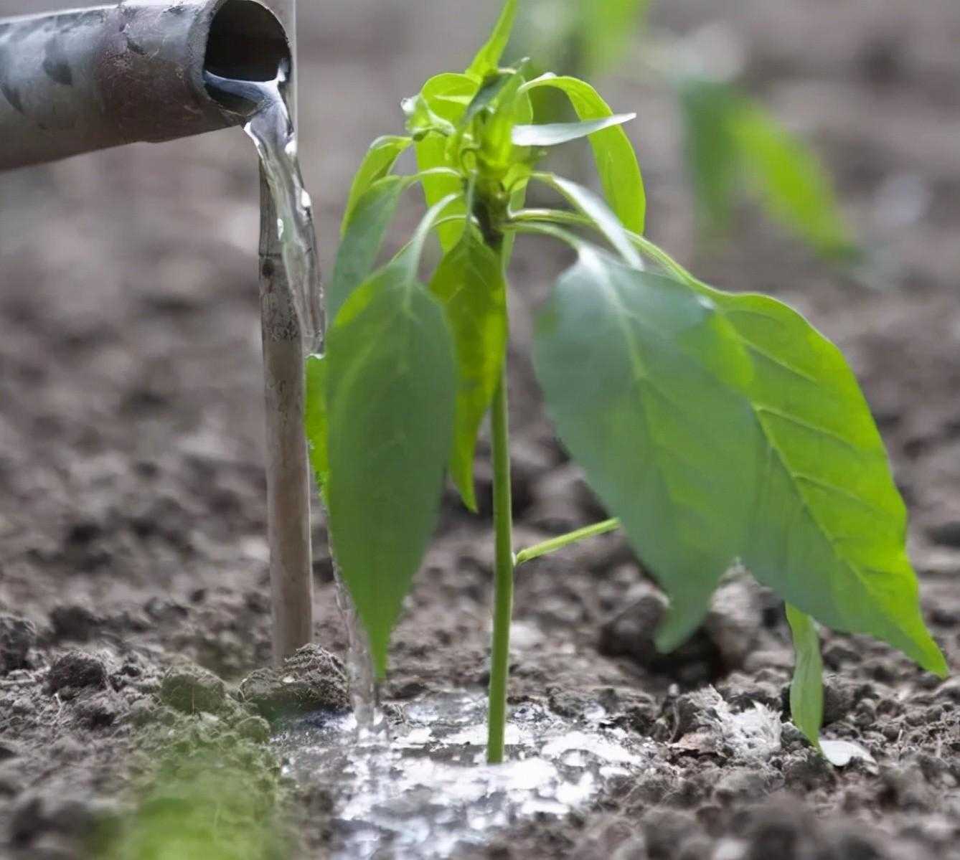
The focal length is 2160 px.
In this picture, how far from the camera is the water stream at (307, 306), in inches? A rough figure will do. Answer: 20
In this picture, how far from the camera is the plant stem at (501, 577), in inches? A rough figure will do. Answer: 19
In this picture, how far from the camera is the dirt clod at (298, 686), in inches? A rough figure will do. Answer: 21
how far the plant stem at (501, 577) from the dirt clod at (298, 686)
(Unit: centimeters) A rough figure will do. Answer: 8
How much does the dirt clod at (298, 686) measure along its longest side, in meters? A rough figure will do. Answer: 0.03
